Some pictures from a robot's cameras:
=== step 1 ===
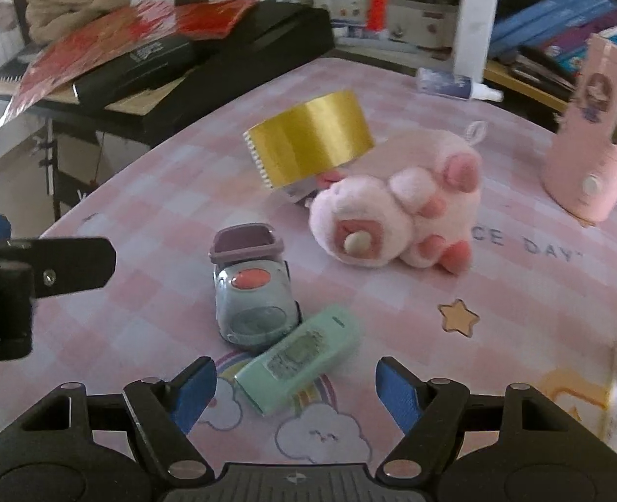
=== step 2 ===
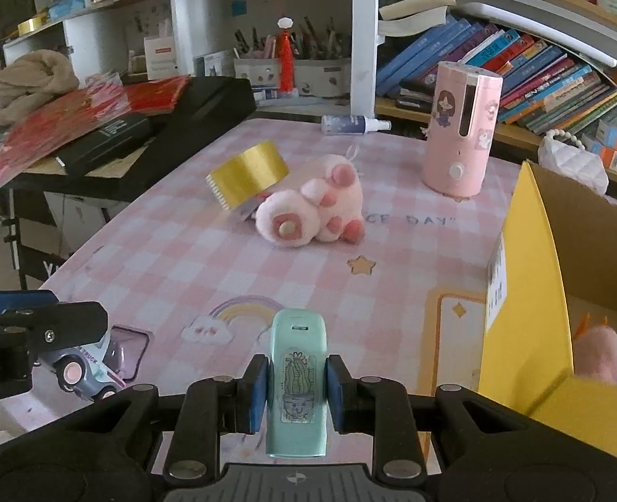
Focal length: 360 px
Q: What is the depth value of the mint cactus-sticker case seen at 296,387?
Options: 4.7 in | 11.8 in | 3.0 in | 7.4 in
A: 4.7 in
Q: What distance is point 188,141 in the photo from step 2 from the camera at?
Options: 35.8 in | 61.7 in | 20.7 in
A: 20.7 in
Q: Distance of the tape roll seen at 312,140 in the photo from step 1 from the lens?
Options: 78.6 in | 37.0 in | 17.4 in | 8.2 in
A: 8.2 in
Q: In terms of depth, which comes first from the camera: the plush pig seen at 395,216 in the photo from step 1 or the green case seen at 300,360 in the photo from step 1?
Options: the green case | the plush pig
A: the green case
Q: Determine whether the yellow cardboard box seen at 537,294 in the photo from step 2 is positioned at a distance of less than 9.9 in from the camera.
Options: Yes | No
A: Yes
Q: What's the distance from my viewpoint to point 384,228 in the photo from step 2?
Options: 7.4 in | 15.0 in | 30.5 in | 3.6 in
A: 15.0 in
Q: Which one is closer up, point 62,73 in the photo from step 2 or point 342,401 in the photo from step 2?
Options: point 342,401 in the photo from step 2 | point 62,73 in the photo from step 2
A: point 342,401 in the photo from step 2
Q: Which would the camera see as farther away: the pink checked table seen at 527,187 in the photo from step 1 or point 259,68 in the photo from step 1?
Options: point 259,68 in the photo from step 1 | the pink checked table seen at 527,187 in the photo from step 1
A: point 259,68 in the photo from step 1
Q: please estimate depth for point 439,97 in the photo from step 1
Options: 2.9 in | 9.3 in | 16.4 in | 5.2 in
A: 16.4 in
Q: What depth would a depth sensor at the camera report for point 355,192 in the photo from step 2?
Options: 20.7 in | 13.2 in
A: 13.2 in
